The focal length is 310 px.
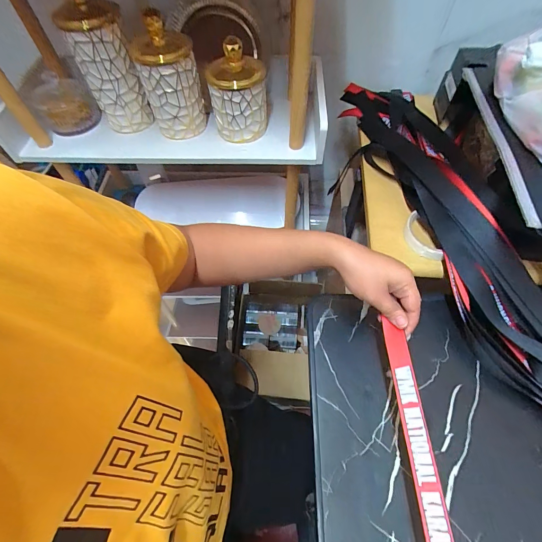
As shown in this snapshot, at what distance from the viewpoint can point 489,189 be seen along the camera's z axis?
1.532 ft

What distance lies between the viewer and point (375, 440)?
37.2 cm

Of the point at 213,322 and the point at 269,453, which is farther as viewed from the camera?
the point at 213,322

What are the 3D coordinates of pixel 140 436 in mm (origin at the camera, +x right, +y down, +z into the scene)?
(-88, 112, 210)

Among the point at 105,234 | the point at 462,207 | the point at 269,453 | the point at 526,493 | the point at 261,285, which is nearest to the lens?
the point at 105,234

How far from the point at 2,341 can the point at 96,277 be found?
0.204 feet

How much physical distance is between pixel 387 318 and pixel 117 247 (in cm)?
29.4

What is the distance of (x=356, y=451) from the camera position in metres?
0.367

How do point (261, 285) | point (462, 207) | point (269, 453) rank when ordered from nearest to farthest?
point (462, 207)
point (269, 453)
point (261, 285)

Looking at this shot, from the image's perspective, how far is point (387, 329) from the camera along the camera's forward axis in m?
0.372

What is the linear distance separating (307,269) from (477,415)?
0.910 ft

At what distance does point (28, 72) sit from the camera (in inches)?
24.13

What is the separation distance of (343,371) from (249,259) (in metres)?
0.193

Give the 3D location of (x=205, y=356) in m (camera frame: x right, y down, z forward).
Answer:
(-0.111, 0.144, 0.523)

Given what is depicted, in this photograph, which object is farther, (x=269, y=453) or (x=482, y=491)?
(x=269, y=453)

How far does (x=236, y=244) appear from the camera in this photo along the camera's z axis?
38.3 cm

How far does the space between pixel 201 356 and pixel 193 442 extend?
28.2 centimetres

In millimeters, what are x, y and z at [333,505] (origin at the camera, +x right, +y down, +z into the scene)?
(69, 256, 340)

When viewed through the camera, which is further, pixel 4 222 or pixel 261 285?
pixel 261 285

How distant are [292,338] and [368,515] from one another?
26.97 inches

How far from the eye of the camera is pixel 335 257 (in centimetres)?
34.8

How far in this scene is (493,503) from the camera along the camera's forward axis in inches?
13.37

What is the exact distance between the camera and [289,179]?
0.892 meters
